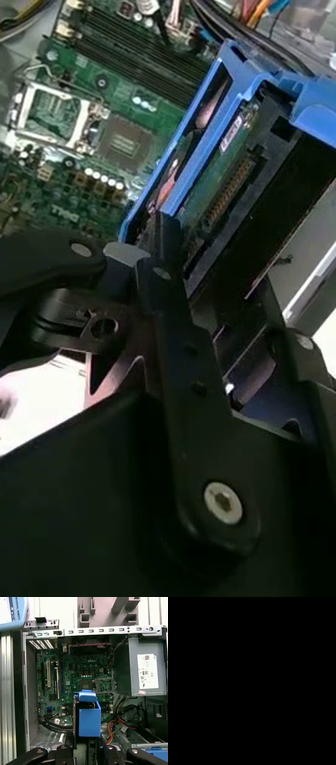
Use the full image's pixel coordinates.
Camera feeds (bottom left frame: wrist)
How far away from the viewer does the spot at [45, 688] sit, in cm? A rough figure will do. Around 44 cm.
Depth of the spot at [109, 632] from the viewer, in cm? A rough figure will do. Around 30 cm.
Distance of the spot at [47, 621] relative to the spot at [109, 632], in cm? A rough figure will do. Around 16 cm.
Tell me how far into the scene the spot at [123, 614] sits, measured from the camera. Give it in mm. Around 478 mm.
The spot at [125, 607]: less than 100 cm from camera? Yep.
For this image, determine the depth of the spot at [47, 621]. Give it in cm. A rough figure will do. Around 35 cm.
